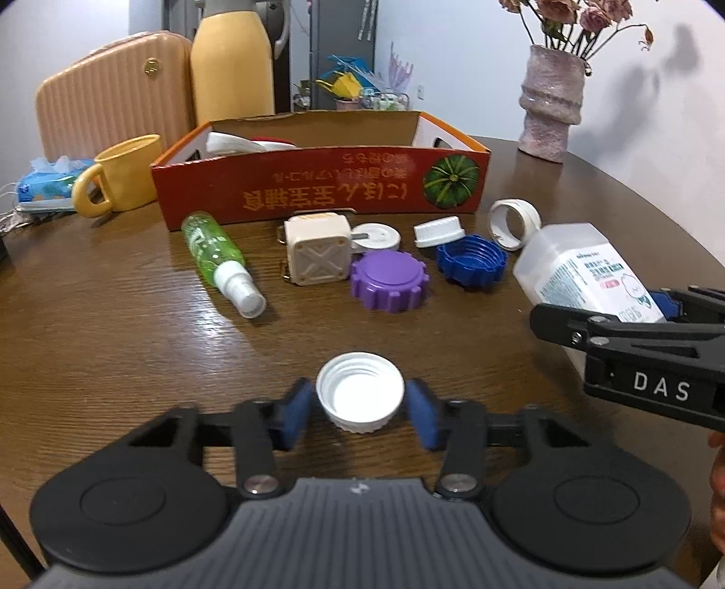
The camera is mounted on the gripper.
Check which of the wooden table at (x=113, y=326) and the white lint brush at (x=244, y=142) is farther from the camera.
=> white lint brush
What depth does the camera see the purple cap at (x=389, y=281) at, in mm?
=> 214
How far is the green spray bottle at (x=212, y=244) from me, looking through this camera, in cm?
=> 22.0
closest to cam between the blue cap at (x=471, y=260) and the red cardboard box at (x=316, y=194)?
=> blue cap
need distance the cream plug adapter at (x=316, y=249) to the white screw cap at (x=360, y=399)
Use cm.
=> 10.8
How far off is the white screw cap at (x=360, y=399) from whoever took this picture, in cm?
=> 15.0
